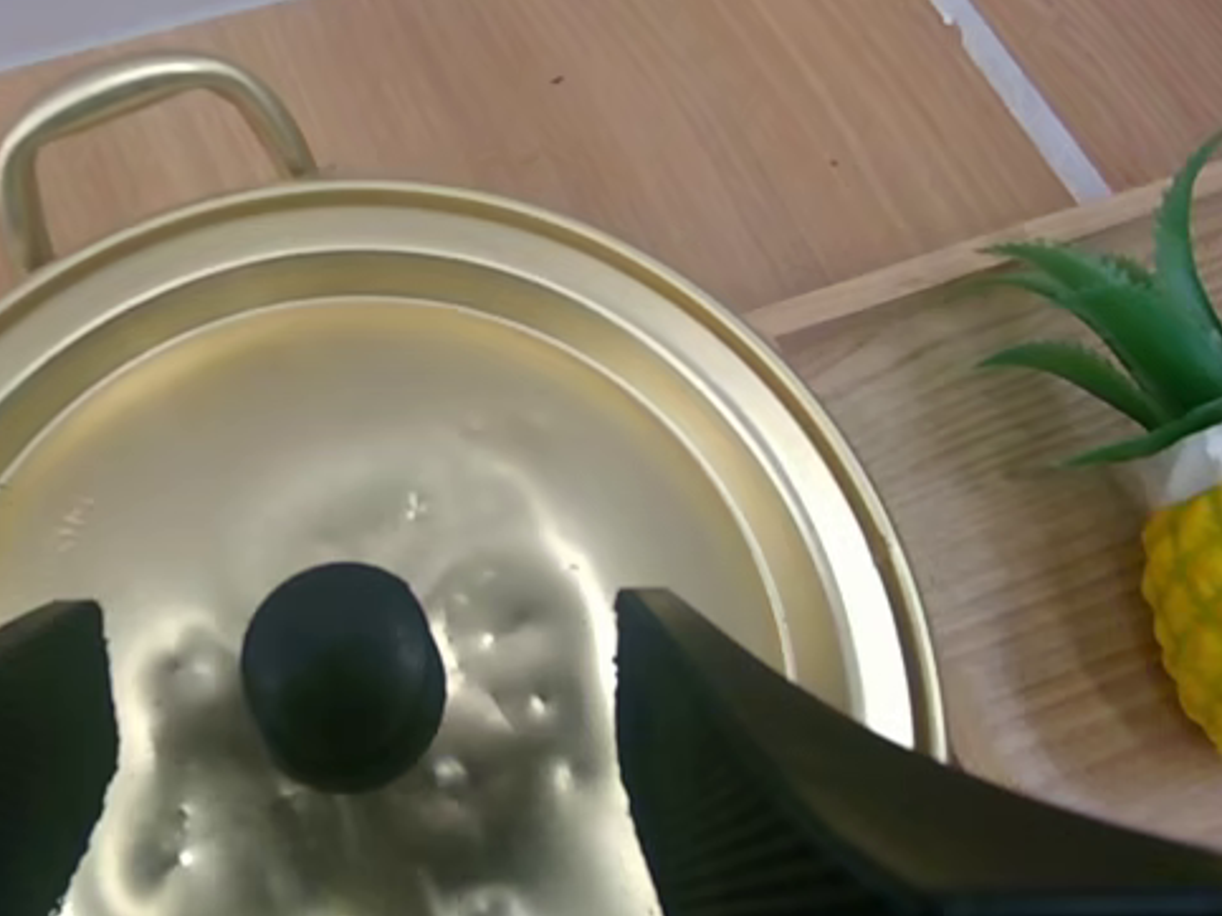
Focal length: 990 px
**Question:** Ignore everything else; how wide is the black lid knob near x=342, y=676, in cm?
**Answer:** 2.4

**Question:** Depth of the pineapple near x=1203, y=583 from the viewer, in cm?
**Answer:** 18.5

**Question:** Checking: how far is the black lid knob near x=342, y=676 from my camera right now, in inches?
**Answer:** 4.6

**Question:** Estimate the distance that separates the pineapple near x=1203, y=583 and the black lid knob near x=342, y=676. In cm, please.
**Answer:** 16.9

